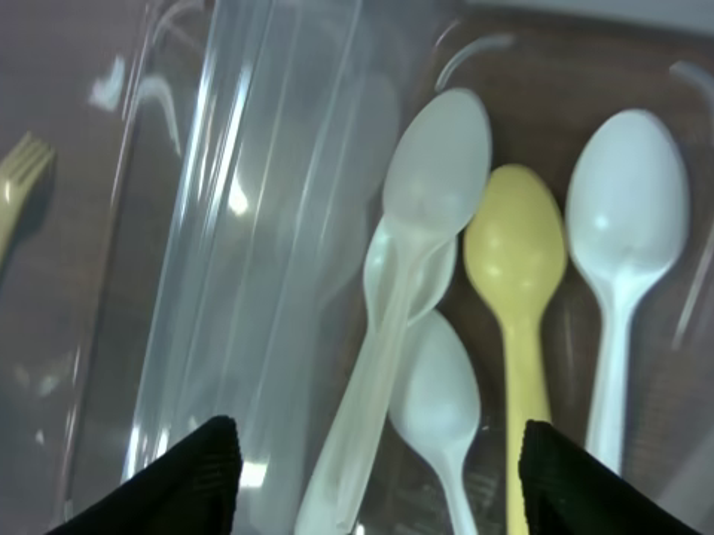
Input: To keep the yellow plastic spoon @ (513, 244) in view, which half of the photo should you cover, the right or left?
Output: left
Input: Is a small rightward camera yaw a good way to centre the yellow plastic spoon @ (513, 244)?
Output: yes
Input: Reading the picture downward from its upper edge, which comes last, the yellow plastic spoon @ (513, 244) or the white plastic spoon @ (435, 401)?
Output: the white plastic spoon
